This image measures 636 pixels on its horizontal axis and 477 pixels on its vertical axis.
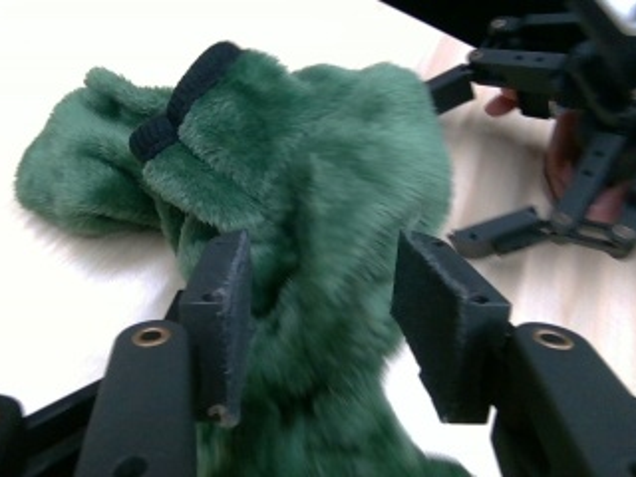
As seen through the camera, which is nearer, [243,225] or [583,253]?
[243,225]

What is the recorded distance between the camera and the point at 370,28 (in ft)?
1.05

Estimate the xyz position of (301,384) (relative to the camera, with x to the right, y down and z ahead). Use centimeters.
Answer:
(-0.5, 4.0, 11.7)

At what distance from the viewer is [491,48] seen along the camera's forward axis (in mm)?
256

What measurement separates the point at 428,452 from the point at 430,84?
0.19 meters

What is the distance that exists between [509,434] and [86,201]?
0.15 m

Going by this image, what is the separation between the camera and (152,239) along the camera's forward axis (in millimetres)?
185

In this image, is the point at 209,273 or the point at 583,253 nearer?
the point at 209,273

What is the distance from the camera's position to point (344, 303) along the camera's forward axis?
10.1 centimetres

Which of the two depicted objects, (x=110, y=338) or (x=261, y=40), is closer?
(x=110, y=338)

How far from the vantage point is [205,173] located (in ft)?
0.45

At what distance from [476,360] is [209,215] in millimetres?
85

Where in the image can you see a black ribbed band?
[181,102]

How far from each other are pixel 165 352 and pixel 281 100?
101 millimetres

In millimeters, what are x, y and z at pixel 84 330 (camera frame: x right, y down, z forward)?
(-89, 35, 158)

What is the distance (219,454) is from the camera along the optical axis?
0.351 ft

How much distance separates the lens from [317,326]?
0.11 metres

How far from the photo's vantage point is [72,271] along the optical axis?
6.62 inches
